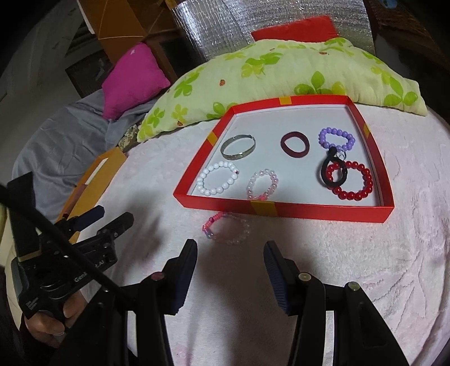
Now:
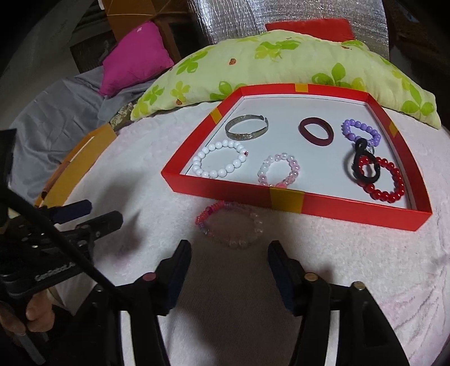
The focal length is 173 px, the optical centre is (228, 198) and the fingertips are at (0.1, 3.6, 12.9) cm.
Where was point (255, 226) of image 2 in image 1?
[244, 229]
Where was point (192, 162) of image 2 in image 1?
[196, 182]
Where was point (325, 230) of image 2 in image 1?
[297, 227]
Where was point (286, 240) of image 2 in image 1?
[267, 237]
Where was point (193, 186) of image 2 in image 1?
[198, 203]
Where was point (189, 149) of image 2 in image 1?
[193, 171]
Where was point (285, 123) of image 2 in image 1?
[269, 140]
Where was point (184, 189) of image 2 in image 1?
[192, 205]
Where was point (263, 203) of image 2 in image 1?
[249, 211]
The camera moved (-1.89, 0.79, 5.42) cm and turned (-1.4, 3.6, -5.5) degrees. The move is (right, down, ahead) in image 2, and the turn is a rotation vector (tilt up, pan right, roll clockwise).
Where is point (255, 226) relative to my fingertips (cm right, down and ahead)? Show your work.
In image 1: (244, 229)
Lens distortion: small
Corrected for the turn = (244, 229) rotated by (1.4, -3.6, 5.5) degrees = (230, 225)
Parallax in x = 230 − 255 = -25 px
Pixels from centre = 230 − 228 = 2 px
Depth = (focal length × move right − pixels from centre × move ahead) ÷ parallax = (173 × (-1.89) − 2 × 5.42) ÷ (-25) = (-326.97 − 10.84) ÷ (-25) = -337.81 ÷ (-25) = 13.5 cm
Right of the camera = (x − centre x) × depth ÷ focal length = (255 − 228) × 13.5 ÷ 173 = 2.1 cm
Down from the camera = (y − centre y) × depth ÷ focal length = (226 − 198) × 13.5 ÷ 173 = 2.2 cm
Offset = (right, down, depth) − fingertips = (2.1, 2.2, 13.5) − (0.1, 3.6, 12.9) = (2.0, -1.4, 0.6) cm
Between the fingers? maybe
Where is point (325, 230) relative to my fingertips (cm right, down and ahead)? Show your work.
In image 1: (297, 227)
Lens distortion: too large to triangulate
Estimated depth ≈ 12.1 cm
Right of the camera ≈ 7.7 cm
Down from the camera ≈ 2.5 cm
Offset = (right, down, depth) − fingertips = (7.7, 2.5, 12.1) − (0.1, 3.6, 12.9) = (7.6, -1.1, -0.8) cm
Between the fingers? no
